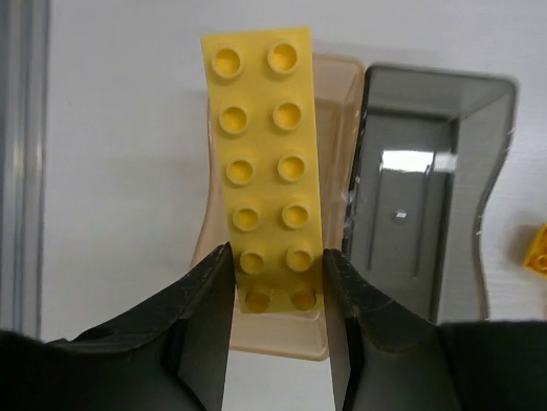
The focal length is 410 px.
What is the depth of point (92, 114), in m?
0.29
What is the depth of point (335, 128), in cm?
28.0
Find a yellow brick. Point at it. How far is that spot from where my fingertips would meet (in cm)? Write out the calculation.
Where the fingertips would meet: at (278, 256), depth ≈ 14.9 cm
Yellow brick: at (257, 69), depth ≈ 11.8 cm
Forward = object depth − fingertip depth = 11.8 − 14.9 = -3.1 cm
Right of the fingertips ≈ -0.5 cm
Down from the fingertips ≈ -5.7 cm
Distance = √(forward² + right² + down²) = √((-3.1)² + (-0.5)² + (-5.7)²) = 6.5 cm
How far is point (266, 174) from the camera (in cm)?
12.8
